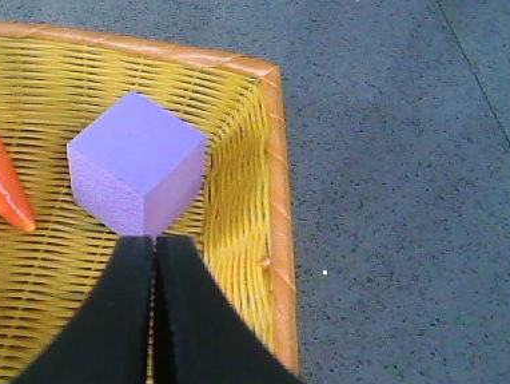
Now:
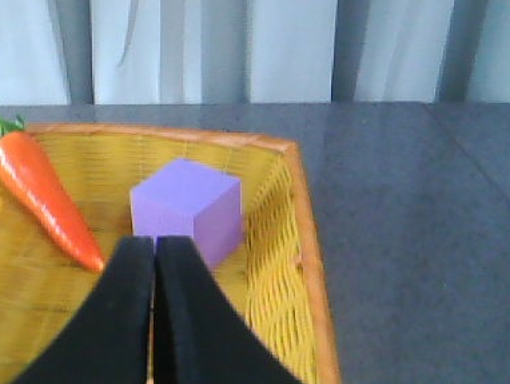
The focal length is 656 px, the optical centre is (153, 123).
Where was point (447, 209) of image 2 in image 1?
[436, 143]
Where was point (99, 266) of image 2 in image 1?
[28, 228]
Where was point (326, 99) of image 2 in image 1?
out of view
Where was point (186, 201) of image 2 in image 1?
[137, 169]
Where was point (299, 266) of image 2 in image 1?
[267, 272]
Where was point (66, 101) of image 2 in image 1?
out of view
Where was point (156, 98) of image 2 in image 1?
out of view
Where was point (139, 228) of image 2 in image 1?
[78, 183]
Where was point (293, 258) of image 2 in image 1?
[260, 257]
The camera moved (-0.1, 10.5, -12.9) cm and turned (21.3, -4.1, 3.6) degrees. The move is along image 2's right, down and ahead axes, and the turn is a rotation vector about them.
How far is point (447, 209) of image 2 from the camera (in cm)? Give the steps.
In image 1: (436, 143)
Lens distortion: small
With the camera's turn undone = (436, 143) rotated by (-21.3, 4.1, -3.6) degrees = (529, 385)
Disparity in y = 385 - 209 = 176 px
Pixels from centre = 385 - 123 = 262 px
Depth = (focal length * move down - pixels from centre * move ahead) / disparity = (656 * 10.5 - 262 * (-12.9)) / 176 = (6888 - (-3379.8)) / 176 = 10267.8 / 176 = 58.3 cm
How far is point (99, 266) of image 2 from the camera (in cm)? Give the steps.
In image 1: (28, 228)
Lens distortion: small
With the camera's turn undone = (28, 228) rotated by (-21.3, 4.1, -3.6) degrees = (78, 512)
Disparity in y = 512 - 266 = 246 px
Pixels from centre = 512 - 123 = 389 px
Depth = (focal length * move down - pixels from centre * move ahead) / disparity = (656 * 10.5 - 389 * (-12.9)) / 246 = (6888 - (-5018.1)) / 246 = 11906.1 / 246 = 48.4 cm
